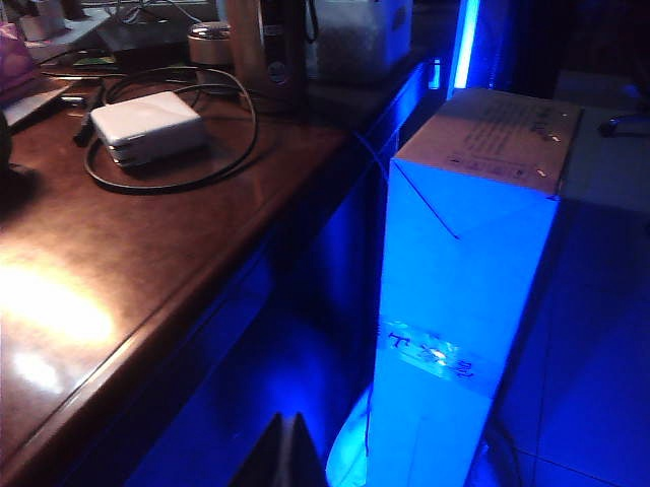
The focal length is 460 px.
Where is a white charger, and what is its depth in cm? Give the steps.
Location: (148, 126)
Edges: (103, 141), (196, 112)
Size in pixels = √((196 − 103)² + (141 − 112)²) = 97 px
True size ≈ 8.0 cm
Distance = focal length × true size / size in pixels = 460 × 8.0 / 97 = 37.9 cm
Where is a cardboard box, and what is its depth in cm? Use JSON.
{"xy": [462, 295], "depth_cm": 36.6}
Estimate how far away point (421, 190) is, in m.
0.334
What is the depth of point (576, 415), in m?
1.034
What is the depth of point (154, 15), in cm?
78.9
